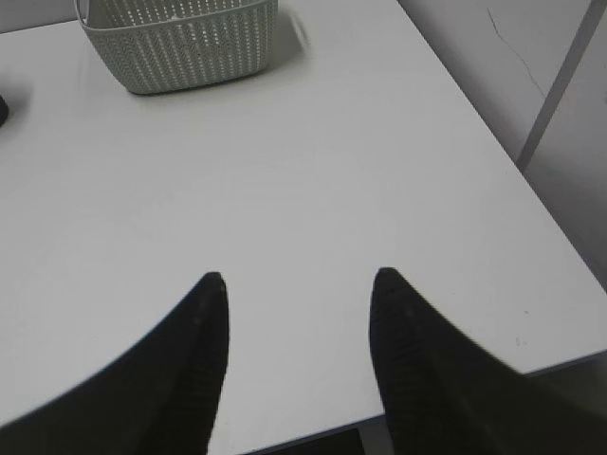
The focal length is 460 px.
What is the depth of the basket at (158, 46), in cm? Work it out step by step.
True size ≈ 17.2 cm
Edges: (94, 46), (271, 46)
Size in the image = 271 − 94 = 177 px
Depth = focal length × true size / size in the image = 460 × 17.2 / 177 = 44.7 cm
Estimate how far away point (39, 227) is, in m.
0.402
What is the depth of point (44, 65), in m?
0.543
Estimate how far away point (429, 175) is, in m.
0.412
